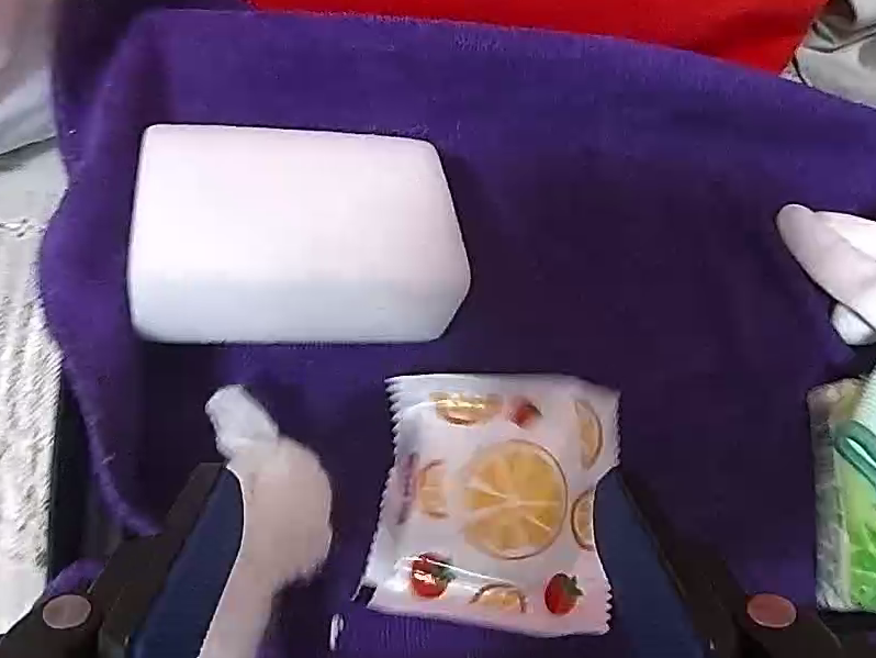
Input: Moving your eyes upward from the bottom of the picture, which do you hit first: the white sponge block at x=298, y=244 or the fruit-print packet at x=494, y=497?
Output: The fruit-print packet.
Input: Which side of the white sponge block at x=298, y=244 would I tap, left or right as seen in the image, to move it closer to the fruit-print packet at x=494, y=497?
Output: Left.
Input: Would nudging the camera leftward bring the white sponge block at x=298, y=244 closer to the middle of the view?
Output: Yes.
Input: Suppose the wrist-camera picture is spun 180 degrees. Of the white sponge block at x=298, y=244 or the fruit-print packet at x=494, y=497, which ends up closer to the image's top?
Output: The fruit-print packet.
